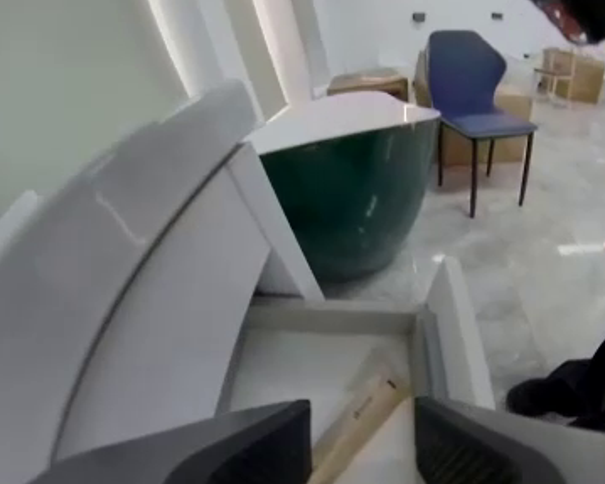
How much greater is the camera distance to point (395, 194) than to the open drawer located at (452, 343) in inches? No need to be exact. 13 inches
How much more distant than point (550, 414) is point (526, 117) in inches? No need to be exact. 29 inches
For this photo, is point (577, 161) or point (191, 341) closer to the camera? point (191, 341)
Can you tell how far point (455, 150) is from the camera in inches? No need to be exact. 55 inches
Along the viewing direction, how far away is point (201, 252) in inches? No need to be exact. 7 inches
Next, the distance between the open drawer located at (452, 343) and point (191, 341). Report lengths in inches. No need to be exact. 8 inches
